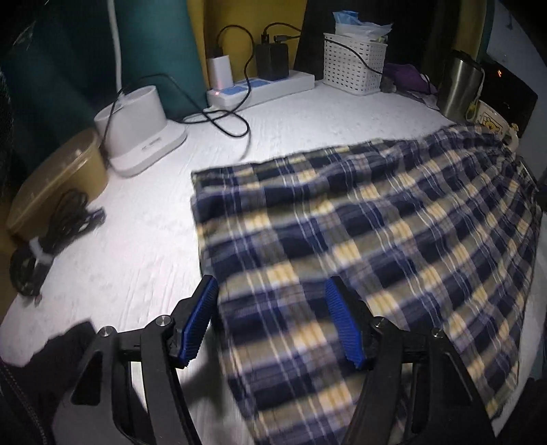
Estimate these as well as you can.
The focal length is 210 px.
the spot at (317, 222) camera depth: 0.142 metres
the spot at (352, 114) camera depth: 0.259 metres
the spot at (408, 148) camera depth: 0.171 metres
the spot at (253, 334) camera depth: 0.103 metres
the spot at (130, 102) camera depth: 0.170 metres
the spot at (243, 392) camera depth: 0.085 metres
